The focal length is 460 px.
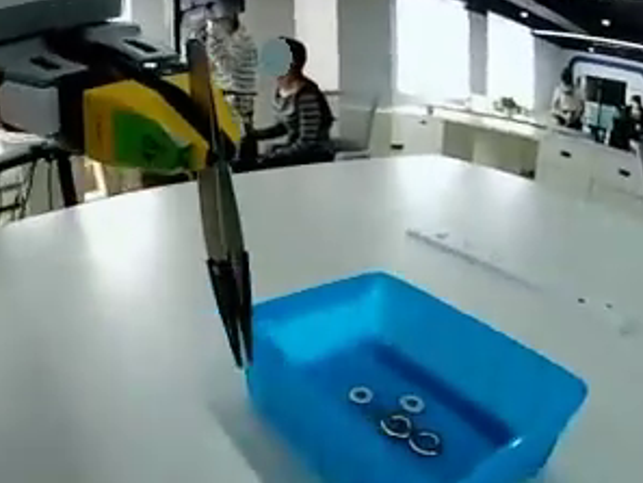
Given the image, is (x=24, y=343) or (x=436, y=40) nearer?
(x=24, y=343)

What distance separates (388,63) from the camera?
4347 mm

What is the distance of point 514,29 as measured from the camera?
5.181 meters

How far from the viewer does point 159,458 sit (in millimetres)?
208

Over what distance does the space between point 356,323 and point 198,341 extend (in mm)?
116

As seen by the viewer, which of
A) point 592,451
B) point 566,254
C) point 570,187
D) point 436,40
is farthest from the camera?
point 436,40

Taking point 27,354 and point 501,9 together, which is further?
point 501,9

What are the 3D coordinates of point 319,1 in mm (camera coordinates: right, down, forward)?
(40, -2330, 3978)

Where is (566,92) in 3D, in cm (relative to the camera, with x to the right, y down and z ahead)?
(283.3, -187.3, 462.3)

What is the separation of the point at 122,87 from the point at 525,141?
334.0 centimetres

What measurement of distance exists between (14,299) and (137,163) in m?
0.353

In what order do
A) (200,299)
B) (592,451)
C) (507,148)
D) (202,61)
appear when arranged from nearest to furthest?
(202,61) < (592,451) < (200,299) < (507,148)

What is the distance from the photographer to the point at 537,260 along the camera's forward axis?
0.508 metres

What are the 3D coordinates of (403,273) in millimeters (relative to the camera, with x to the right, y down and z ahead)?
(82, 30, 451)

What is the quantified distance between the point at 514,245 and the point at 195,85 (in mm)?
494

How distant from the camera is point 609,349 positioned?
32.9 centimetres

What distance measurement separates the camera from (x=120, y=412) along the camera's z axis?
240mm

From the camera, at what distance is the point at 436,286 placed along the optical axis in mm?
423

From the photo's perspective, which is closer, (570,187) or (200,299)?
(200,299)

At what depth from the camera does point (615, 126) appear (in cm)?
396.7

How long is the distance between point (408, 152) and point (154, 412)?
3.416 meters

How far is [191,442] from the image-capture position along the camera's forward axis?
221mm

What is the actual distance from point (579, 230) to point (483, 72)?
5548 mm
